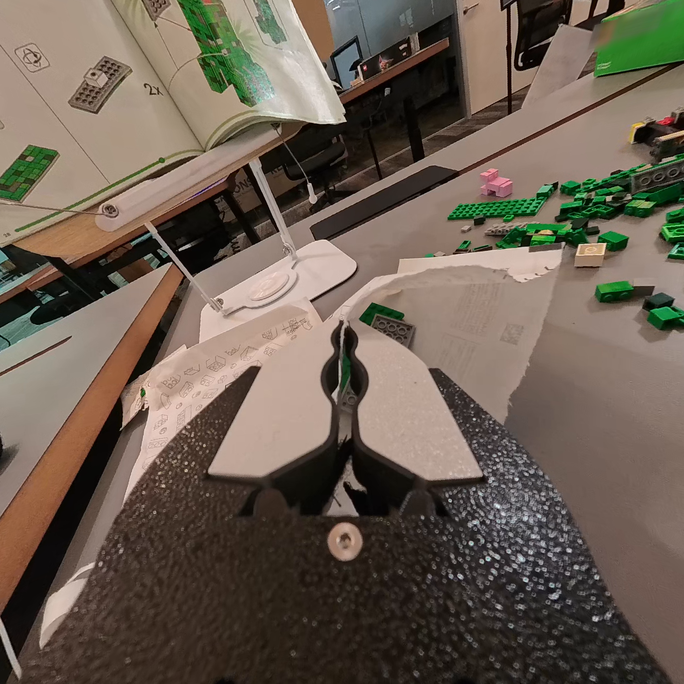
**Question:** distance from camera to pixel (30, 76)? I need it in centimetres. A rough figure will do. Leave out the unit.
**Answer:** 23

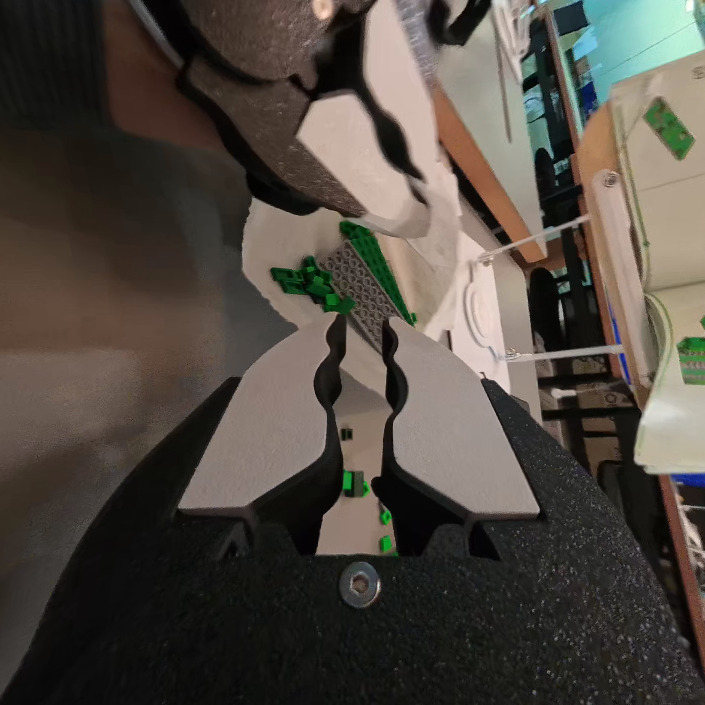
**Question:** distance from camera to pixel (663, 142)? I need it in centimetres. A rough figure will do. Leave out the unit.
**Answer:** 29

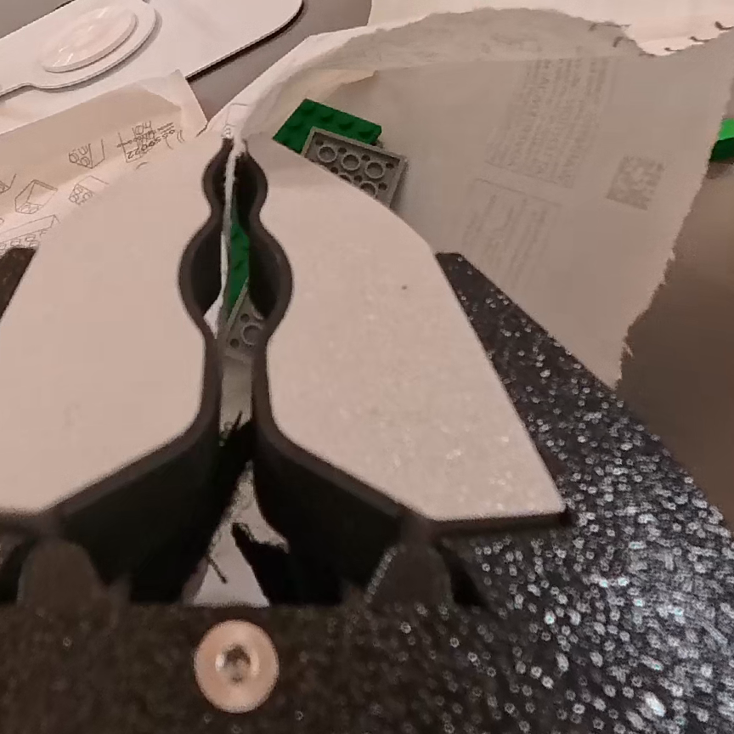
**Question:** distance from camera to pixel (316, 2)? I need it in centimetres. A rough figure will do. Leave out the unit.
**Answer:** 32

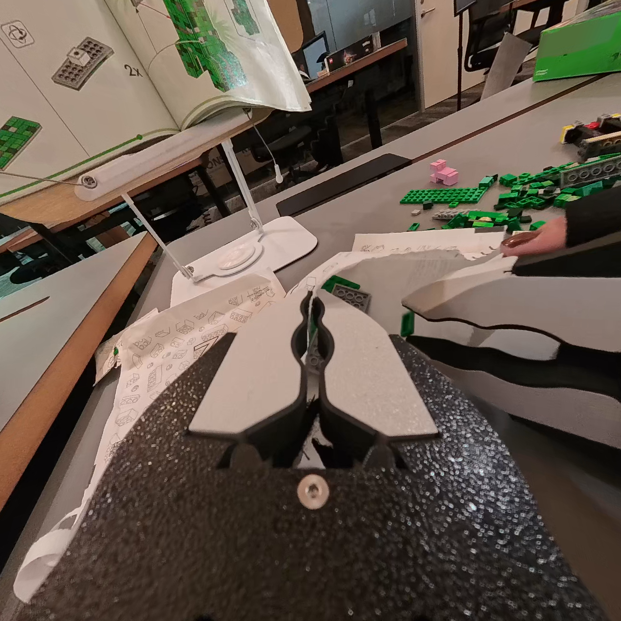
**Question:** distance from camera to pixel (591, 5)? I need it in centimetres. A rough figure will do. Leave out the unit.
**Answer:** 301

